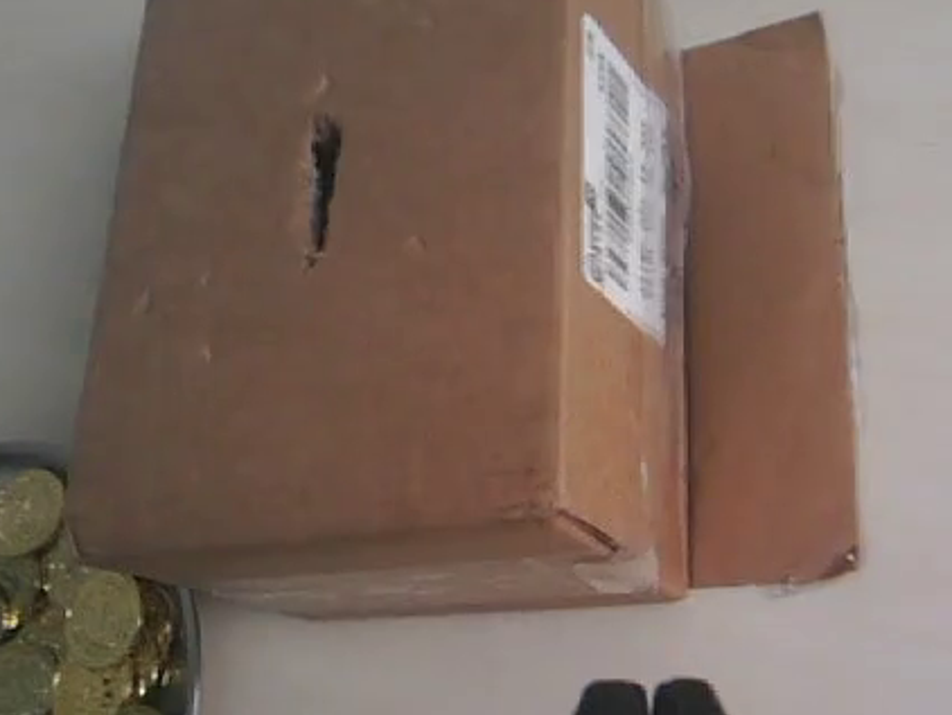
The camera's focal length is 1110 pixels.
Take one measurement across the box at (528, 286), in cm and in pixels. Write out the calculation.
Physical size ≈ 21.0 cm
Edge pixels: (102, 286), (844, 286)
Size in the image = 844 - 102 = 742 px
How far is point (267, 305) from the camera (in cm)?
27.7
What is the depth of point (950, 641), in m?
0.304
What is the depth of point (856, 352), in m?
0.338
